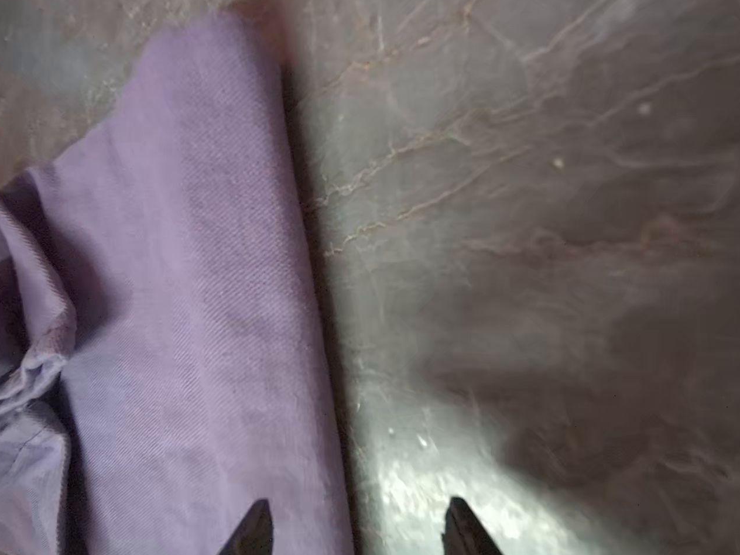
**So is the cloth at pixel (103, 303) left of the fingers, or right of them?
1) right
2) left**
2) left

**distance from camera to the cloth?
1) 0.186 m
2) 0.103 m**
1) 0.186 m

